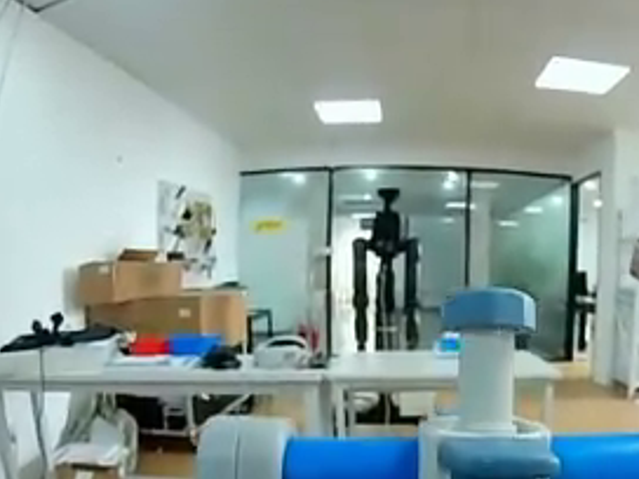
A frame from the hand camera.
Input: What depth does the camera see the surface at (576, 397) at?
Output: Approx. 3.66 m
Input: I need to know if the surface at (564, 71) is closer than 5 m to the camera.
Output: Yes
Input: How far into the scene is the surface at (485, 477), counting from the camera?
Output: Approx. 0.07 m
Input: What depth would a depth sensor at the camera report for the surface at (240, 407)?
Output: Approx. 3.58 m
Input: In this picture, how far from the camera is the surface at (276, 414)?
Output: Approx. 3.59 m
